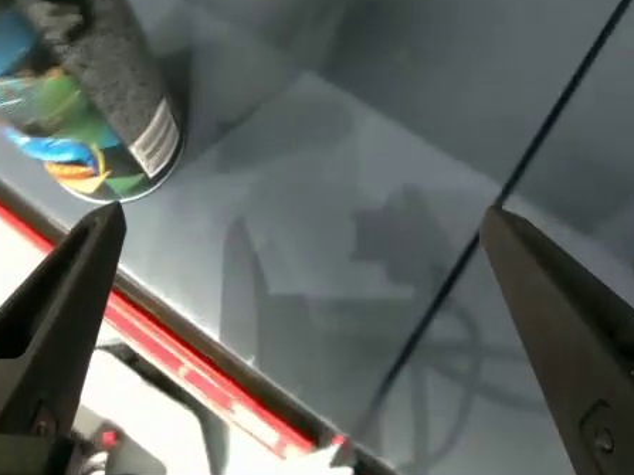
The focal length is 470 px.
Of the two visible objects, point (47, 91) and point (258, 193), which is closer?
point (47, 91)

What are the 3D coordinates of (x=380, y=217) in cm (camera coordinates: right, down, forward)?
(3.1, -1.0, 23.1)

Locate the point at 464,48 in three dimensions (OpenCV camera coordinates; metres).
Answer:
(0.079, -0.103, 0.259)

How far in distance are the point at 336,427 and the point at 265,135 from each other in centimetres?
14.4

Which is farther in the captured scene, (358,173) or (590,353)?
(358,173)

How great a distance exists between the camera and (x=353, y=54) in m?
0.25

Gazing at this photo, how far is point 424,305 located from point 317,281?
5.1 cm

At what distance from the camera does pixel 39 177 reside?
0.22 m

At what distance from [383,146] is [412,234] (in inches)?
1.88

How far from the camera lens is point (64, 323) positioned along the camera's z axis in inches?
3.25

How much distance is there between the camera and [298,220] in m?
0.23

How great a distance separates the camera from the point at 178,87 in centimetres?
24.2

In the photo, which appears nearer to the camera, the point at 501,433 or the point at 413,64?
the point at 501,433

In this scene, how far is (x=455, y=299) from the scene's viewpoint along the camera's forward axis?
223 mm

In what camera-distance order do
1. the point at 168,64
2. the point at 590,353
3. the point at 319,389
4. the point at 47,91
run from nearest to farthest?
the point at 590,353, the point at 47,91, the point at 319,389, the point at 168,64

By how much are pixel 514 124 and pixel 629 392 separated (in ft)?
0.65

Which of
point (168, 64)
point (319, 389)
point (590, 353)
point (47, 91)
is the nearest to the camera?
point (590, 353)

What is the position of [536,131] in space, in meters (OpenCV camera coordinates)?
(0.112, -0.055, 0.249)

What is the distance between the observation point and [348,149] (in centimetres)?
23.9

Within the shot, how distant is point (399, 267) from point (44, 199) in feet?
0.58

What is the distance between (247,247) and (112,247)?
111mm

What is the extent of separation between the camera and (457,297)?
0.733 feet

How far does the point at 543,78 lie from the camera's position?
0.26 meters
